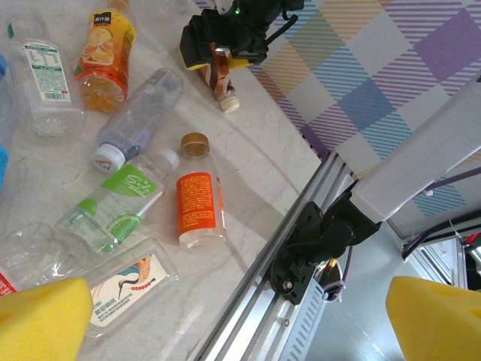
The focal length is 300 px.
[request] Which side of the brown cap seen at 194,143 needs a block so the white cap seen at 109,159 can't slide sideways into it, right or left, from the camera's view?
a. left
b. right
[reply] a.
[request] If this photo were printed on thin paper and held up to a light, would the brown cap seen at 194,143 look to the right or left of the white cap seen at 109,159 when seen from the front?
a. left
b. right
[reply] b.
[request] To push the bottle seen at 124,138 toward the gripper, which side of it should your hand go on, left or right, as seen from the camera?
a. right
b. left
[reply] b.
